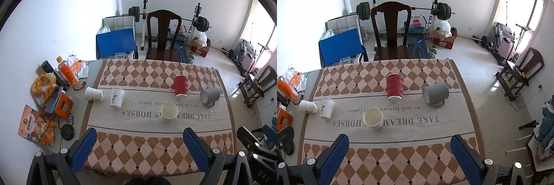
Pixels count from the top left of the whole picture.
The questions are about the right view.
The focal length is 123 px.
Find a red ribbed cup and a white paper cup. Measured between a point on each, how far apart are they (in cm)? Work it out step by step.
Red ribbed cup: pixel (395, 90), depth ≈ 52.7 cm
White paper cup: pixel (373, 117), depth ≈ 44.9 cm
Offset across the image ≈ 13.2 cm
Depth offset = 52.7 − 44.9 = 7.8 cm
Straight-line distance = √(offset across the image² + depth offset²) = √(13.2² + 7.8²) = 15.3 cm
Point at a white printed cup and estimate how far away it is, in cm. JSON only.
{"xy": [327, 107], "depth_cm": 49.2}
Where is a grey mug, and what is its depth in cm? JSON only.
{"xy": [435, 92], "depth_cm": 50.8}
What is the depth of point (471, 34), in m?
2.243
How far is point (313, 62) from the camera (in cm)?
92.9
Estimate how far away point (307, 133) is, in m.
0.474
